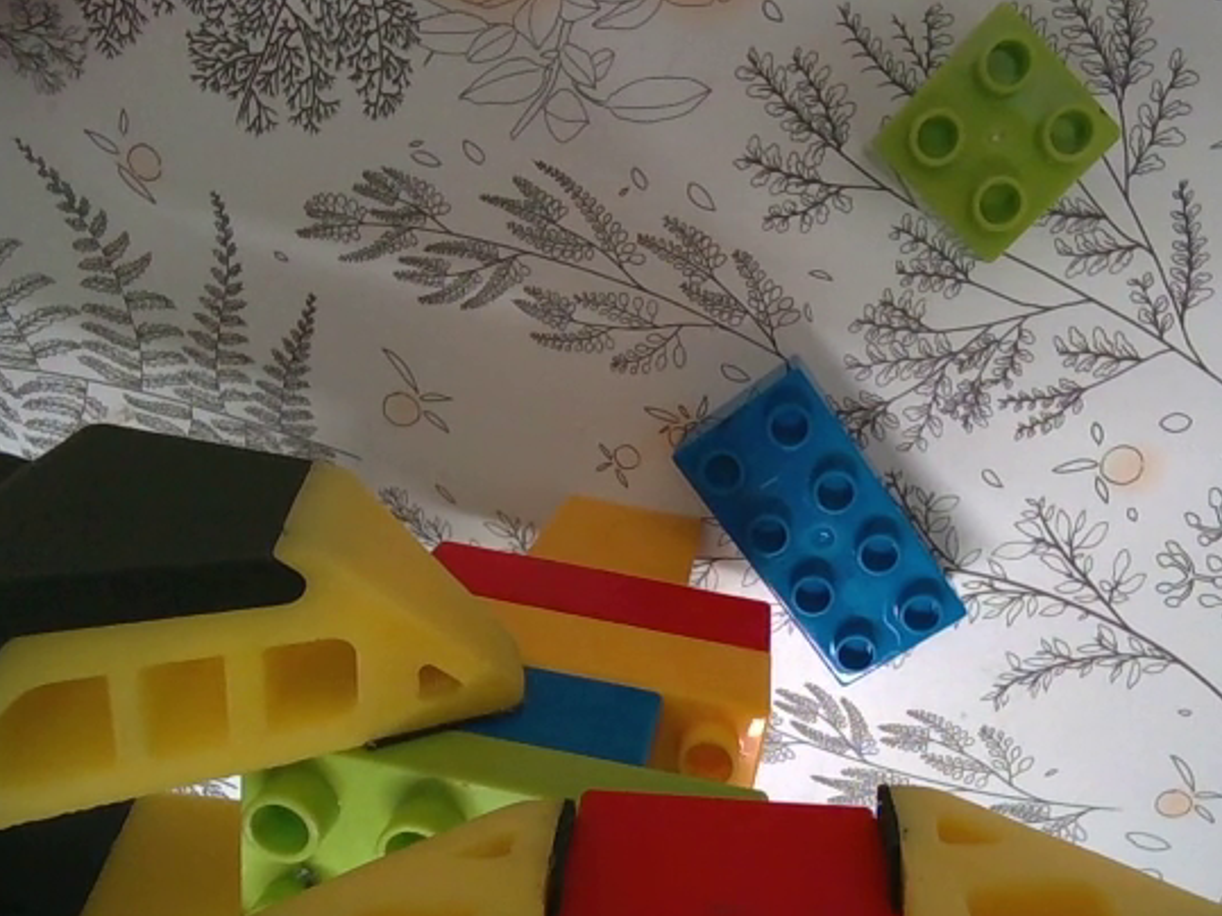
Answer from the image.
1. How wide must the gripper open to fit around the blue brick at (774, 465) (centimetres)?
~3.1cm
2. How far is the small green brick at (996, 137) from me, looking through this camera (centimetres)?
~15.6cm
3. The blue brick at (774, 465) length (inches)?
~2.5in
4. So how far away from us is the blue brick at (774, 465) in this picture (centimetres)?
~17.8cm
